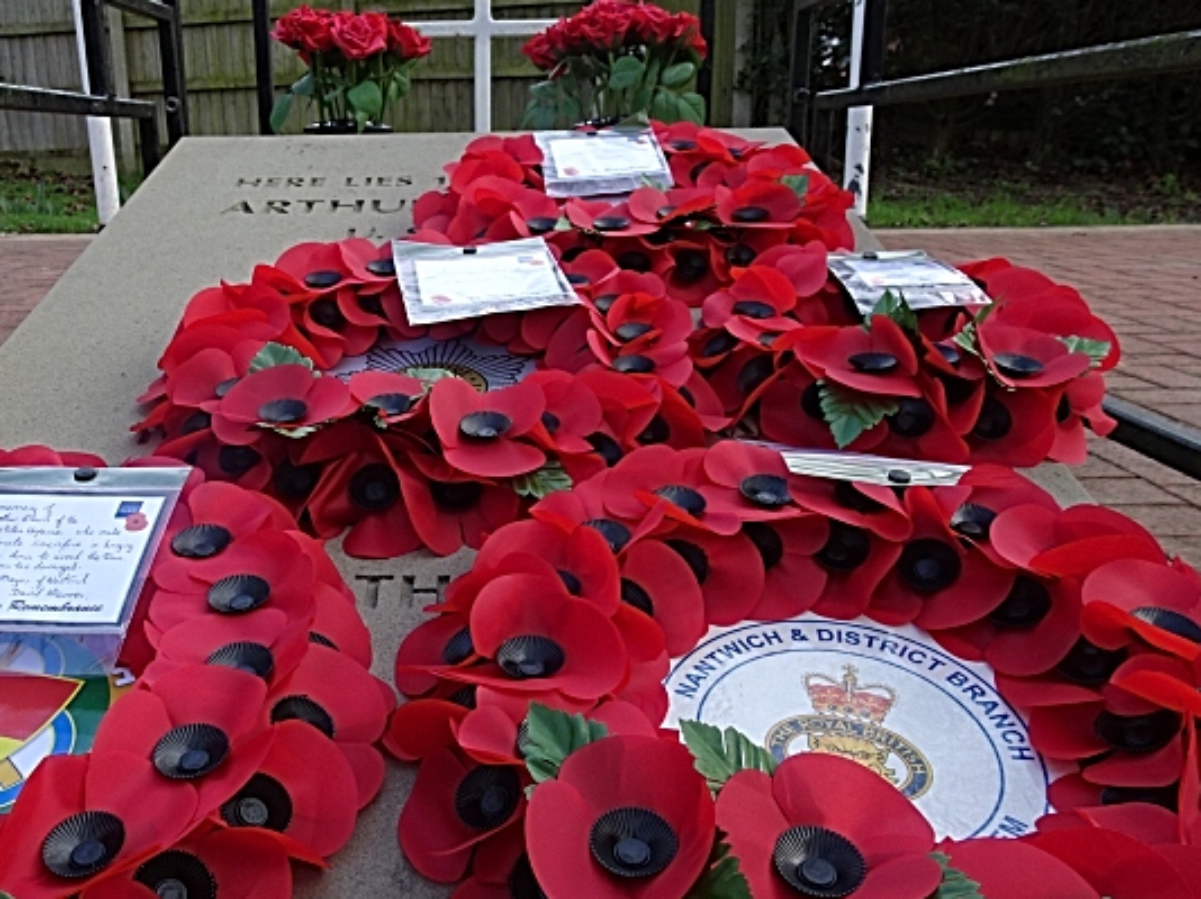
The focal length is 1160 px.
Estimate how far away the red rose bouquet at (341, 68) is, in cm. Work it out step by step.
Edges: (274, 40), (430, 40)
Actual size ≈ 35.8 cm
Size in pixels = 430 − 274 = 156 px
Distance from the camera = focal length × actual size / size in pixels = 1160 × 35.8 / 156 = 266.2 cm
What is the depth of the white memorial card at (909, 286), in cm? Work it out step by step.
Edges: (826, 256), (990, 302)
Actual size ≈ 20.4 cm
Size in pixels = √((990 − 826)² + (302 − 256)²) = 170 px
Distance from the camera = focal length × actual size / size in pixels = 1160 × 20.4 / 170 = 139.2 cm
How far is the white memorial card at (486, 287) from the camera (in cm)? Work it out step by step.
Edges: (398, 286), (561, 268)
Actual size ≈ 20.4 cm
Size in pixels = √((561 − 398)² + (286 − 268)²) = 164 px
Distance from the camera = focal length × actual size / size in pixels = 1160 × 20.4 / 164 = 144.3 cm
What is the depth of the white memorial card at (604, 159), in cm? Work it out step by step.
Edges: (542, 166), (667, 160)
Actual size ≈ 19.6 cm
Size in pixels = √((667 − 542)² + (166 − 160)²) = 125 px
Distance from the camera = focal length × actual size / size in pixels = 1160 × 19.6 / 125 = 181.9 cm
